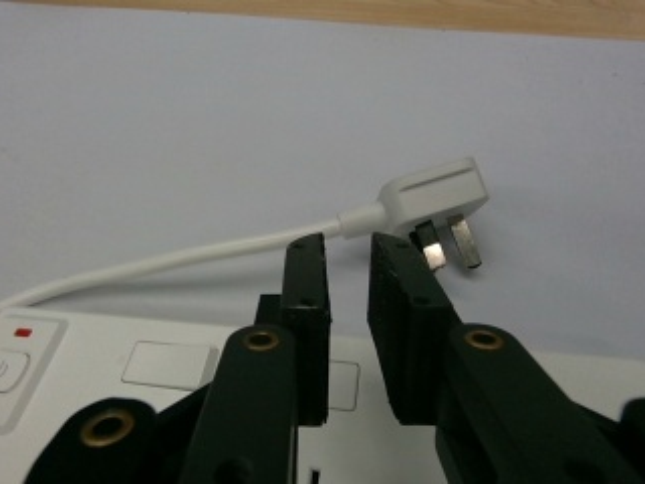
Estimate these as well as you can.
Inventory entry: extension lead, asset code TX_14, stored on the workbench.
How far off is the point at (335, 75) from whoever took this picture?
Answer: 10.3 inches.
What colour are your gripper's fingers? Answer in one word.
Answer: Black
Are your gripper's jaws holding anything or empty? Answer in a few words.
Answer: Empty, holding nothing.
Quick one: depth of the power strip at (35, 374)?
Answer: 5.4 inches.
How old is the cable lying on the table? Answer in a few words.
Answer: Can't tell from the photo.
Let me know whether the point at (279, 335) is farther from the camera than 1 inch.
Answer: Yes.
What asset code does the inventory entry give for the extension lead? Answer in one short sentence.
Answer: The asset code is TX_14.
